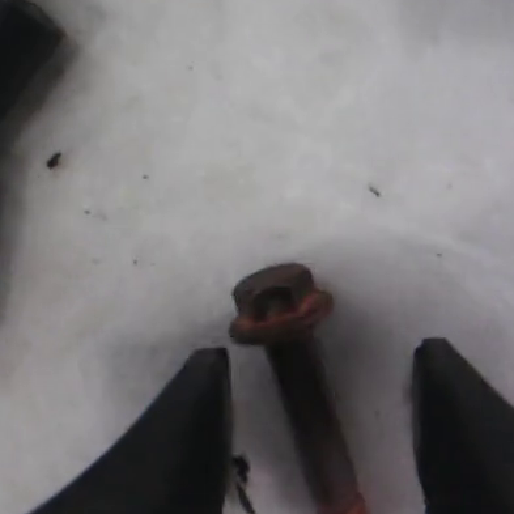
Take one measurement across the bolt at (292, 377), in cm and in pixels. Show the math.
Real size: about 4.9 cm
Edge pixels: (273, 267), (313, 497)
Apparent size = sqrt((313 - 273)^2 + (497 - 267)^2) = 233 px
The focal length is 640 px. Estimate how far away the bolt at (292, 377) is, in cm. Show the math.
Depth = focal length * real size / apparent size = 640 * 4.9 / 233 = 13.5 cm
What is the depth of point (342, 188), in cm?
13.0
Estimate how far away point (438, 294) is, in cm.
13.2
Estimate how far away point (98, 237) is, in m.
0.130
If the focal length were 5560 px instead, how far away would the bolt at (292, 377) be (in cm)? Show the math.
Depth = focal length * real size / apparent size = 5560 * 4.9 / 233 = 116.9 cm
